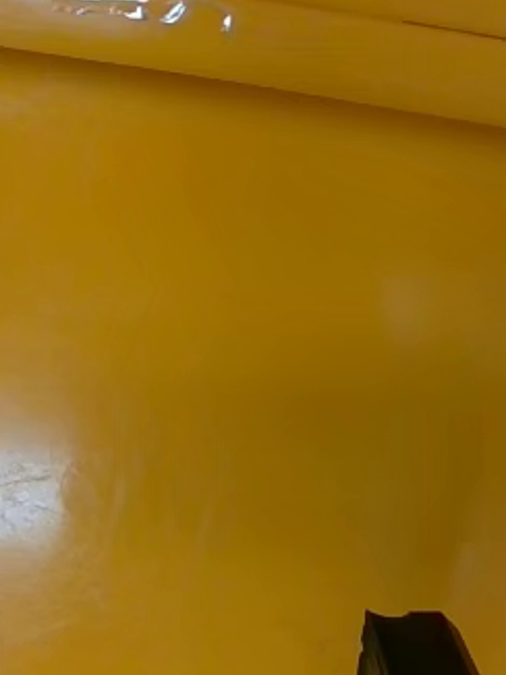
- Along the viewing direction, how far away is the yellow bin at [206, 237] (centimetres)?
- It's 22.1 centimetres away.
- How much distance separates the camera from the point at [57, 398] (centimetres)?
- Looks like 23.9 centimetres.
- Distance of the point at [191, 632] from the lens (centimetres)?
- That's 28.3 centimetres.
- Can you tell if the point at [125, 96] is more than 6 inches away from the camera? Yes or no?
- Yes.
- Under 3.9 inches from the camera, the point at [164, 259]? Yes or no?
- No.
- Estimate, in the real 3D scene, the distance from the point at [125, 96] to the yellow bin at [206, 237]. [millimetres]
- I get 44 millimetres.
